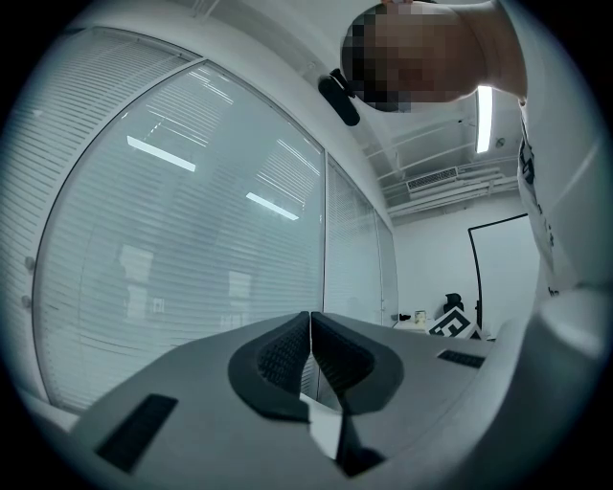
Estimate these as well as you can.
In camera coordinates, pixel (295, 245) has a depth of 0.651 m.
Of the pair pixel (195, 227) and pixel (280, 303), the one farther out is pixel (280, 303).
Of pixel (340, 194) and pixel (236, 168), the one in front from the camera's view is pixel (236, 168).
The z-distance from the camera to pixel (269, 296) is 0.513 m.
Along the camera's viewing axis, pixel (268, 202) is 0.581 m out.
